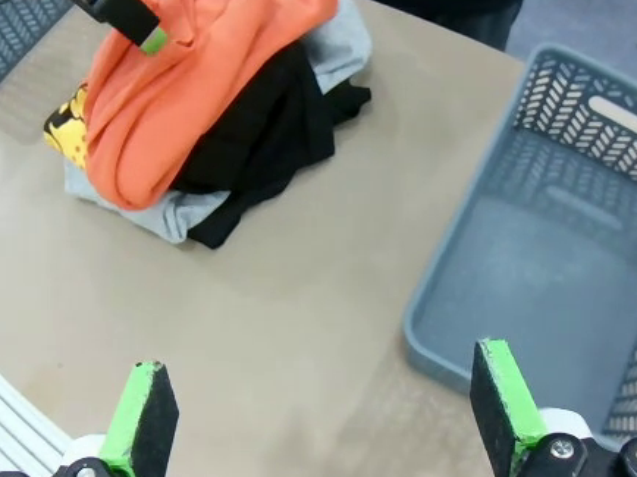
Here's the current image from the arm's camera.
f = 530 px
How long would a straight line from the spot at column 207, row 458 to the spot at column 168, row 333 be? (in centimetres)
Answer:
12.1
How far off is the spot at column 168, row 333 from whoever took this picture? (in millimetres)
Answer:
484
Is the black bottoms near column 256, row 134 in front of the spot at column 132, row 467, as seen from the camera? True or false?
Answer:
False.
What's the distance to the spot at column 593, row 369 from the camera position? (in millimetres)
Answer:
440
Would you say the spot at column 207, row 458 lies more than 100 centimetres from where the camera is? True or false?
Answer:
False.
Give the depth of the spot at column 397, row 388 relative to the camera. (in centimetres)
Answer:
45.4
